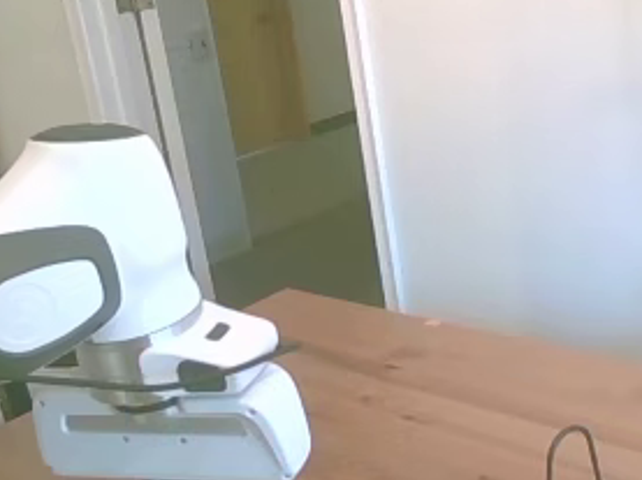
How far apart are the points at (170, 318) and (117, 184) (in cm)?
9.6
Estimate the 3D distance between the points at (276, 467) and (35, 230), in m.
0.224
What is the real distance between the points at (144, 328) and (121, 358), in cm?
2.5
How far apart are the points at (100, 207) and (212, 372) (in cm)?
12.5
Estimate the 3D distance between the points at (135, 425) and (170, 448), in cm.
3.0
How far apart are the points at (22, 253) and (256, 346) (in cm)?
16.3
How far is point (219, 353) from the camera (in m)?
0.586
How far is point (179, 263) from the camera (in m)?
0.597
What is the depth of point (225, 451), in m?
0.617
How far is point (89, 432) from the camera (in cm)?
64.2
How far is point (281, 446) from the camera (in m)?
0.601
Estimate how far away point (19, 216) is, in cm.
52.1
